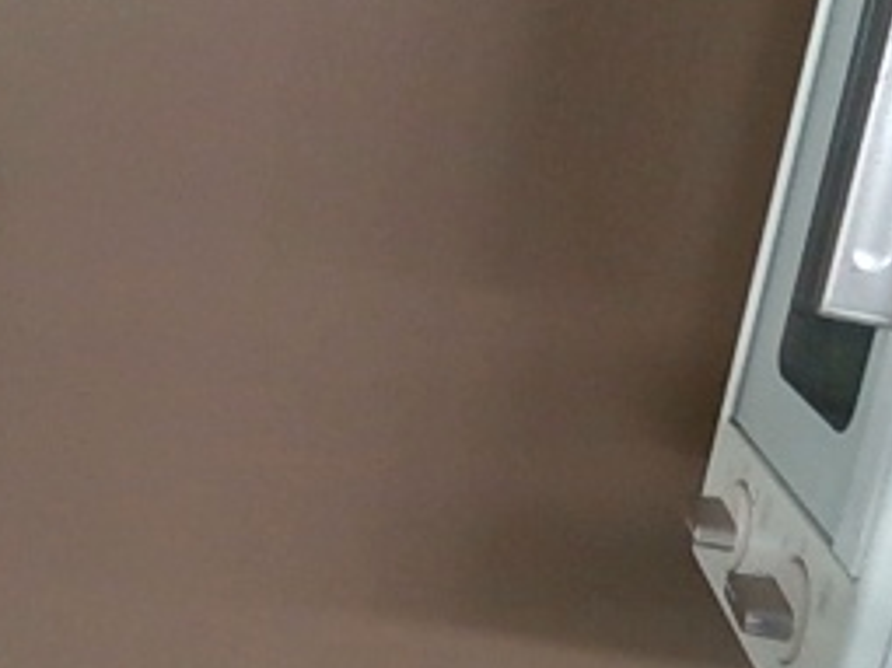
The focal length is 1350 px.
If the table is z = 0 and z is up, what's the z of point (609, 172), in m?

0.000 m

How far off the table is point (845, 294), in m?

0.189 m

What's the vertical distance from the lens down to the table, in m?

0.589 m

